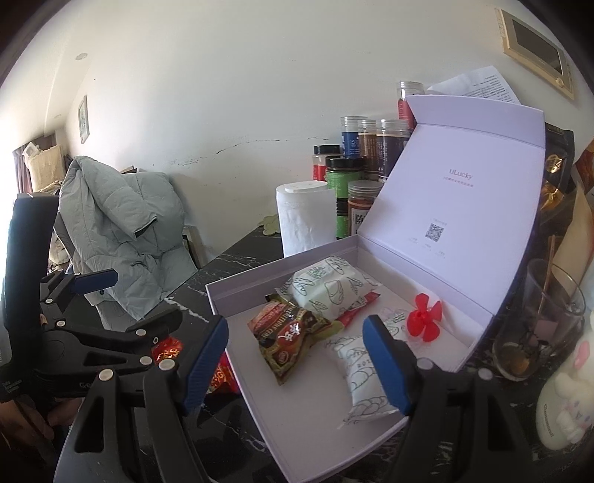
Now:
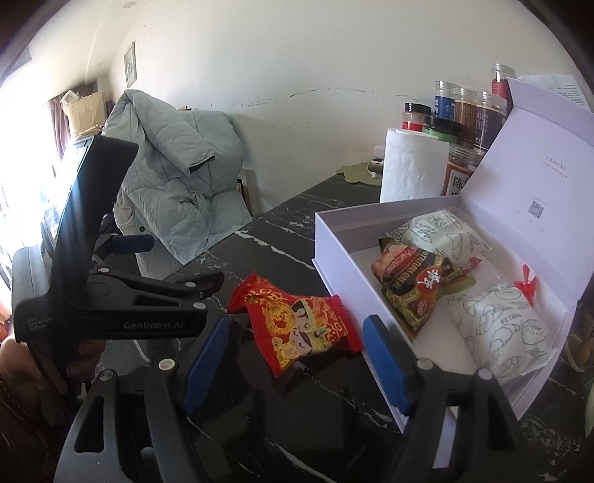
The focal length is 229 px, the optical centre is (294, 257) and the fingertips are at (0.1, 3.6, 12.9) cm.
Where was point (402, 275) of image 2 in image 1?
[266, 332]
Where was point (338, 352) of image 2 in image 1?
[229, 393]
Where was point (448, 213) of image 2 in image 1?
[331, 261]
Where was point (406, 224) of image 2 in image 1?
[290, 278]
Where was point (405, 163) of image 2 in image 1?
[293, 219]
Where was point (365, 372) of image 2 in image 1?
[246, 408]
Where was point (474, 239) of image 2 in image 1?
[356, 282]
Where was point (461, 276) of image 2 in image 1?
[325, 325]
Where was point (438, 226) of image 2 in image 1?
[317, 277]
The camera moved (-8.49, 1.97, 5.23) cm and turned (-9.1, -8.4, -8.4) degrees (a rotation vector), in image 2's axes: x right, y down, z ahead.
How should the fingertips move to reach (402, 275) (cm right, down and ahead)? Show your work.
Match in image 1: (266, 332)
Lens distortion: too large to triangulate
Depth by eye ~ 16.0 cm
Right of the camera ~ 8.2 cm
Down from the camera ~ 1.4 cm
Offset = (right, down, depth) - fingertips = (8.2, 1.4, 16.0) - (0.1, 3.6, 12.9) = (8.1, -2.2, 3.1) cm
Between the fingers? no
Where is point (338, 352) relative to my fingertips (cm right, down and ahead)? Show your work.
Match in image 1: (229, 393)
Lens distortion: too large to triangulate
Depth by eye ~ 16.1 cm
Right of the camera ~ 3.3 cm
Down from the camera ~ 7.2 cm
Offset = (right, down, depth) - fingertips = (3.3, 7.2, 16.1) - (0.1, 3.6, 12.9) = (3.2, 3.6, 3.2) cm
Between the fingers? no
